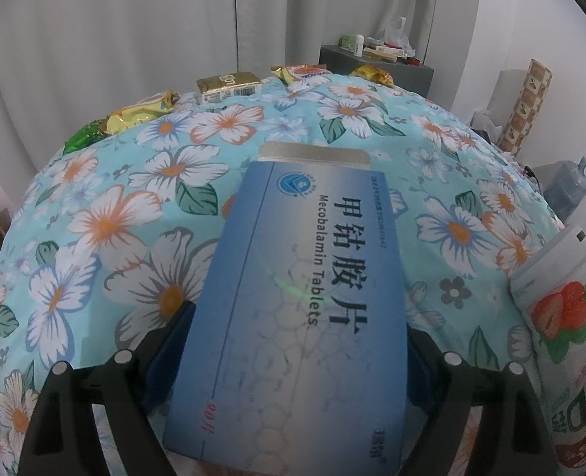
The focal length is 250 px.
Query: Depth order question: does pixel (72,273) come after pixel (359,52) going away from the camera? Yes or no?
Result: No
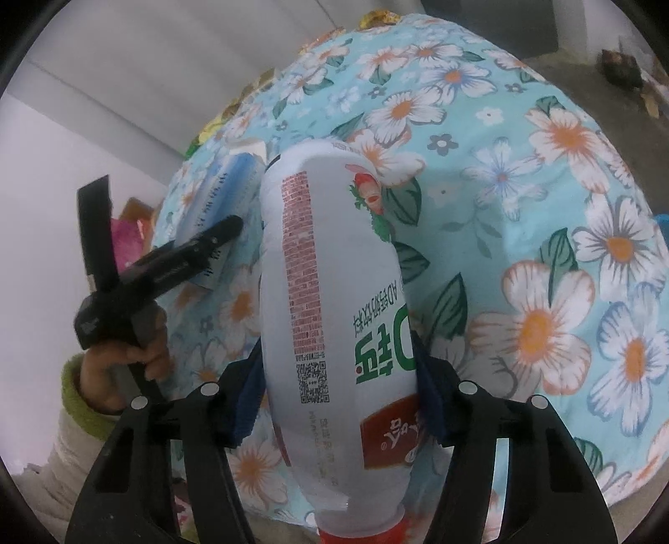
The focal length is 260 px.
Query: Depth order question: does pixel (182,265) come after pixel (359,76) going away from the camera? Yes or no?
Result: No
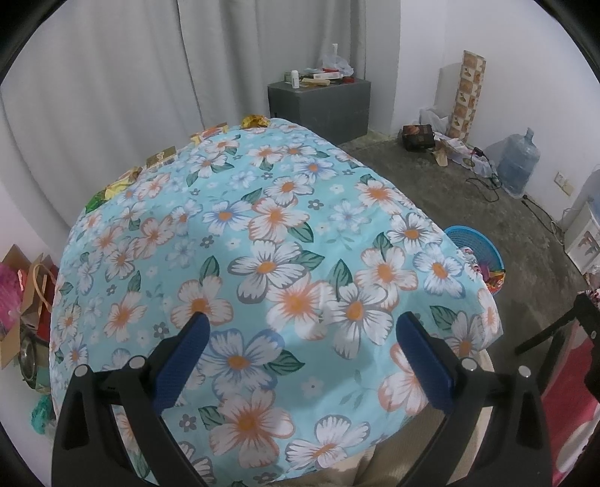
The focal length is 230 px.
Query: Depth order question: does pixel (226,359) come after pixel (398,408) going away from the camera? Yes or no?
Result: Yes
